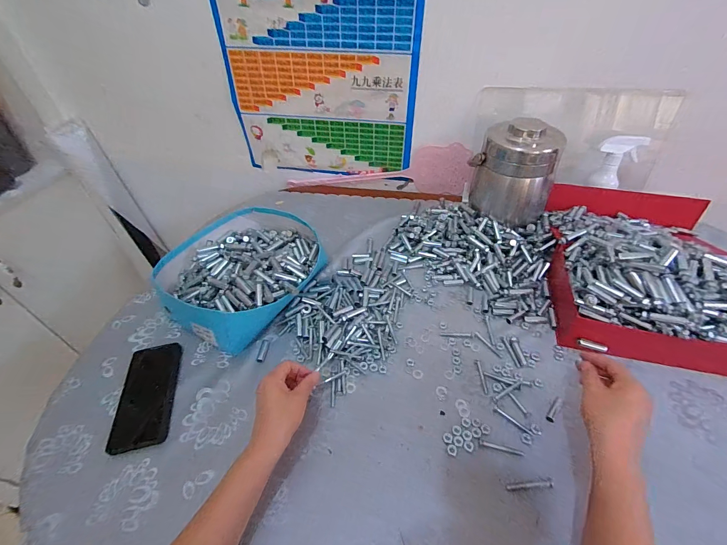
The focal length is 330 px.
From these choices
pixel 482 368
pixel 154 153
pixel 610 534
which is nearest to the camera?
pixel 610 534

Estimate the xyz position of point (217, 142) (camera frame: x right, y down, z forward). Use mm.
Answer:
(-597, -532, 1342)

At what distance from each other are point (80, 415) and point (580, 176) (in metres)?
1.07

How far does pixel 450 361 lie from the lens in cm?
53.0

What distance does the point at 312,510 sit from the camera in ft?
1.32

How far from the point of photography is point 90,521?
400 millimetres

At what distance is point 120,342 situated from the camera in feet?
1.91

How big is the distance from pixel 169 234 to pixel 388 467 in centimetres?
128.5

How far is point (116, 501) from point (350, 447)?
0.30 meters

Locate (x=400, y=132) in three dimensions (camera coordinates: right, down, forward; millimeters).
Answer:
(95, -352, 824)

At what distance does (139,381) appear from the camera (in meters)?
0.53

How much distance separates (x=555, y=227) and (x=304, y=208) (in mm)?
596

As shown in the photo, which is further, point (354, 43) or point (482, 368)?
point (354, 43)

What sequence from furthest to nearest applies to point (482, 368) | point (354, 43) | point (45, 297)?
point (45, 297) → point (354, 43) → point (482, 368)

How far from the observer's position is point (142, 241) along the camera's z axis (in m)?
1.27

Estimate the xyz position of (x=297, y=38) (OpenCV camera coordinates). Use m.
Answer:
(-0.146, -0.521, 0.728)

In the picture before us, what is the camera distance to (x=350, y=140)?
866 mm

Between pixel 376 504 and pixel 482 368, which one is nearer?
pixel 376 504

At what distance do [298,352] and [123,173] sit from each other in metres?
1.07

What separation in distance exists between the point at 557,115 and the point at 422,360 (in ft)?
2.13

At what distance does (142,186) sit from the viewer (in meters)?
1.21

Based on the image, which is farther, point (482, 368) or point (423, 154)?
point (423, 154)

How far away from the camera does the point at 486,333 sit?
0.57m
